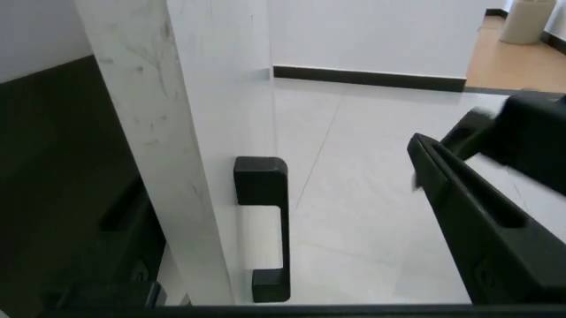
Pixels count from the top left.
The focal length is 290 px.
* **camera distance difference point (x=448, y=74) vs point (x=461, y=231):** 1.43m.
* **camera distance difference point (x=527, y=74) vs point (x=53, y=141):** 1.52m.
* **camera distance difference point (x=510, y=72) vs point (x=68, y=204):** 1.53m.
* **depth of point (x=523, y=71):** 1.75m.
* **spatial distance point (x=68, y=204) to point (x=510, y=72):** 2.25m.
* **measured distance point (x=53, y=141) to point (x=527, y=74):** 2.29m.
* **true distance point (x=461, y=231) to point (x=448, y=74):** 1.72m.
